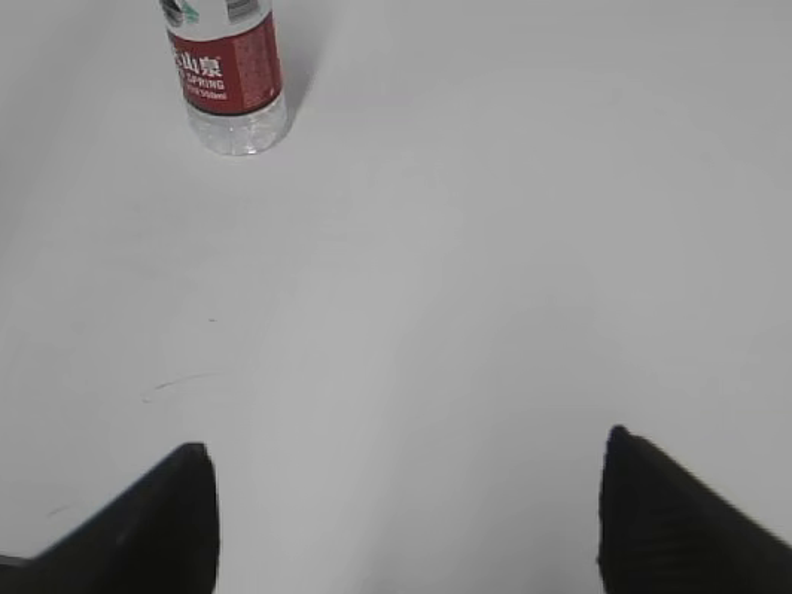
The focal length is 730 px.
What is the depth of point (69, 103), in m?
0.51
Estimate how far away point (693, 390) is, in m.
0.39
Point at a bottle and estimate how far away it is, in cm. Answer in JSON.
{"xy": [224, 37], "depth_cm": 41.0}
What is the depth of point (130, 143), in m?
0.49
